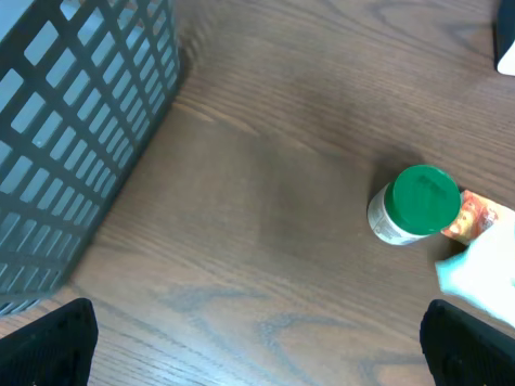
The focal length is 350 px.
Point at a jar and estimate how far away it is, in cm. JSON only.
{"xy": [413, 207], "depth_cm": 33.1}
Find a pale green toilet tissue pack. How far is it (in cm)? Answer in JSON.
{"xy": [488, 275], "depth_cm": 36.1}
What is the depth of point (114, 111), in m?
0.307
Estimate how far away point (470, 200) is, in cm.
39.1
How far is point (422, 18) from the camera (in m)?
0.499
